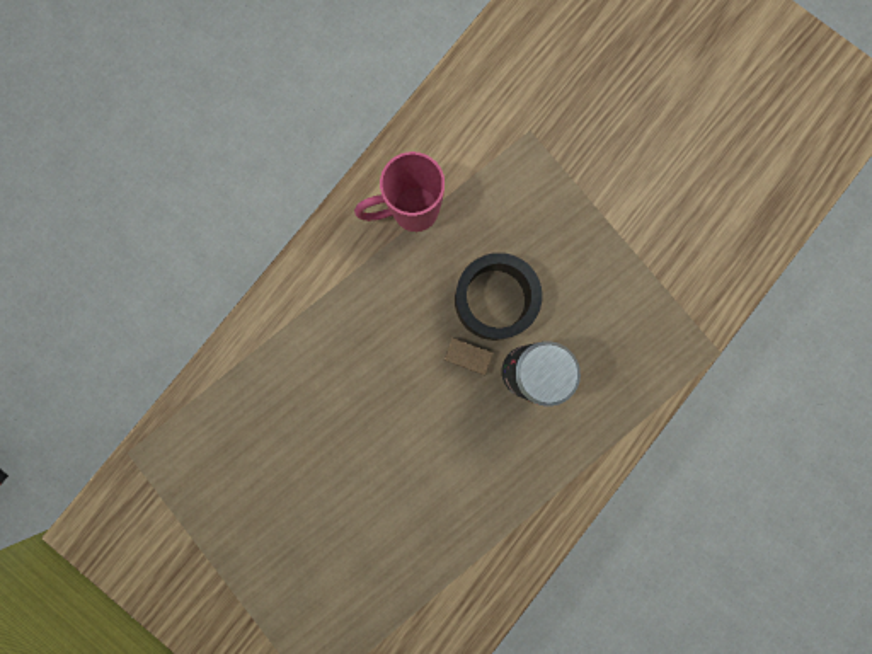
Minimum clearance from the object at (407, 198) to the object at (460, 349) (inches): 5.5
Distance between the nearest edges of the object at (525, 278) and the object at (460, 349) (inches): 0.5
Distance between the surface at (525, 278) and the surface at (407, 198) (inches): 7.2
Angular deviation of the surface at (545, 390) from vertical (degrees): 90
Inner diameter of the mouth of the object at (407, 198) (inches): 2.6
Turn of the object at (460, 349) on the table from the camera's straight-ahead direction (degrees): 67
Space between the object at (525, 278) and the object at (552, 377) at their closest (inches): 0.6
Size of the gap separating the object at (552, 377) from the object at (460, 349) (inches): 0.7
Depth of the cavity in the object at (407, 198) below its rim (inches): 3.5
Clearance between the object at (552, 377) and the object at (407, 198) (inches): 7.1
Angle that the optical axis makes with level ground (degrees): 86
